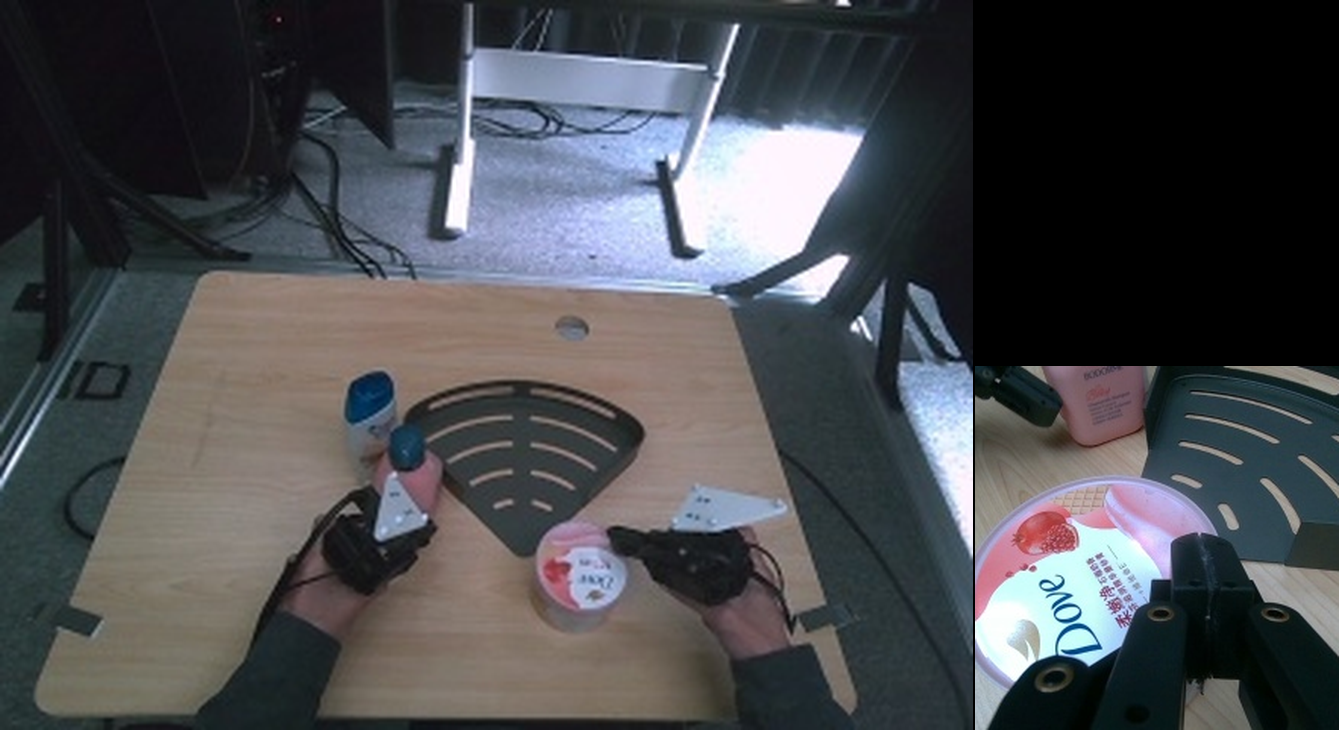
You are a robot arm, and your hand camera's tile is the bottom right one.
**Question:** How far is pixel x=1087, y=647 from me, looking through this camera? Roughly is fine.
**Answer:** 10 centimetres

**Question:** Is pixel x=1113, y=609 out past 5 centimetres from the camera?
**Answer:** Yep

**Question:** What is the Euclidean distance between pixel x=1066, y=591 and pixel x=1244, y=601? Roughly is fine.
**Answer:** 6 centimetres

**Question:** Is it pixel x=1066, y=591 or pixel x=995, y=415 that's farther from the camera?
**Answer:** Pixel x=995, y=415

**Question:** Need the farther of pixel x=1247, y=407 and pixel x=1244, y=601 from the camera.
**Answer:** Pixel x=1247, y=407

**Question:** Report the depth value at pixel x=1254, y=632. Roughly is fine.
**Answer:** 7 centimetres

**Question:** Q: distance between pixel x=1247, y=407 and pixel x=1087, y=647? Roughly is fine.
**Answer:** 27 centimetres

